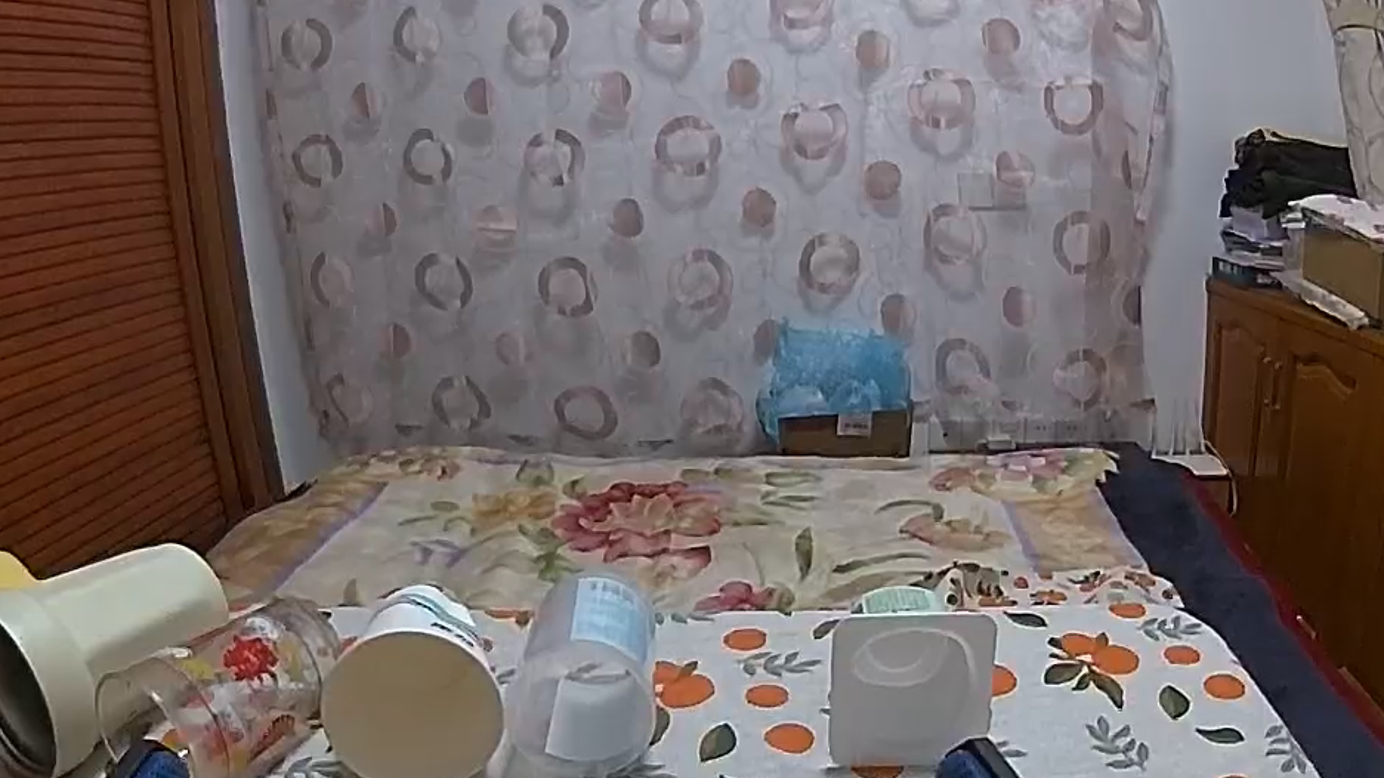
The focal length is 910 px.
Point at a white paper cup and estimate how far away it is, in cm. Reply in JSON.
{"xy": [414, 691], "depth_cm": 34.0}
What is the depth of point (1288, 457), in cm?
145.4
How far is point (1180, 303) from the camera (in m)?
1.843
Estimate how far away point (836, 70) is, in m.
1.897
